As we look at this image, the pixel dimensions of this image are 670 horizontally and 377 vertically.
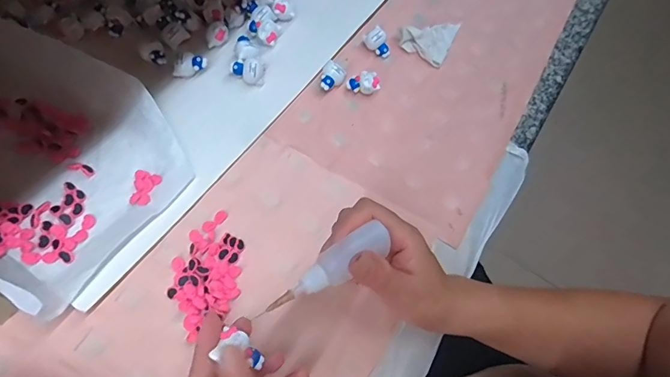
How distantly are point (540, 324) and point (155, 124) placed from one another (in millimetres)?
377

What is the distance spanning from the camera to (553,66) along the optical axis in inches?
20.54

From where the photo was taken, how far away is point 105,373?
0.320m

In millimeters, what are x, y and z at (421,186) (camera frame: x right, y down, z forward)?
(87, -2, 421)

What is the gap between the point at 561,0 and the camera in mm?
580

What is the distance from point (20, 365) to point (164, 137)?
0.686 ft

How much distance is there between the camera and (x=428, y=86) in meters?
0.488

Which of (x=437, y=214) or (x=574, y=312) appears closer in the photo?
(x=574, y=312)

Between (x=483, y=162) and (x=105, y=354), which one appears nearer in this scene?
(x=105, y=354)

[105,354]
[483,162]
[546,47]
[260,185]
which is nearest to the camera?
[105,354]

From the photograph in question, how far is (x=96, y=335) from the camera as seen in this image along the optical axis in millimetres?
330

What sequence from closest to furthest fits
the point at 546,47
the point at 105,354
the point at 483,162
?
1. the point at 105,354
2. the point at 483,162
3. the point at 546,47

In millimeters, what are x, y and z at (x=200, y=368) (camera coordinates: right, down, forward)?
(-89, 120, 279)

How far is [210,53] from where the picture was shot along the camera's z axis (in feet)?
1.473

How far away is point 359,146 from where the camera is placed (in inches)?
17.07

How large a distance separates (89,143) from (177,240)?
12.5cm

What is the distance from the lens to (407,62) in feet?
1.646

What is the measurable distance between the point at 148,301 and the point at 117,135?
157 mm

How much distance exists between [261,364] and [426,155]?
260mm

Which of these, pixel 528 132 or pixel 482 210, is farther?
pixel 528 132

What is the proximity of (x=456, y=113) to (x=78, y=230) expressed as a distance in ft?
1.273

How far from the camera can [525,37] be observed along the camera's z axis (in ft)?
1.730

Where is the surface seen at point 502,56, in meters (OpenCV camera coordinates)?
(0.204, -0.160, 0.509)
